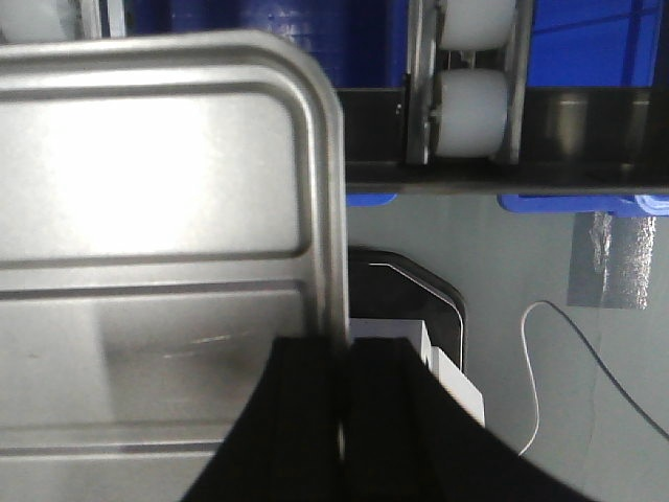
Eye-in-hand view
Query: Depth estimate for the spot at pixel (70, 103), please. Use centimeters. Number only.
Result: 11.9
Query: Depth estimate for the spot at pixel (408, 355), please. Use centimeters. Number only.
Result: 10.4
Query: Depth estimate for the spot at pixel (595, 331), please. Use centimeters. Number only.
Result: 100.7
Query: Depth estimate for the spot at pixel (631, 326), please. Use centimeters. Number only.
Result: 100.8
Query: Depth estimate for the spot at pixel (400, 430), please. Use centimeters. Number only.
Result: 8.4
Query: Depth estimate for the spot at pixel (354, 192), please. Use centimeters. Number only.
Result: 21.7
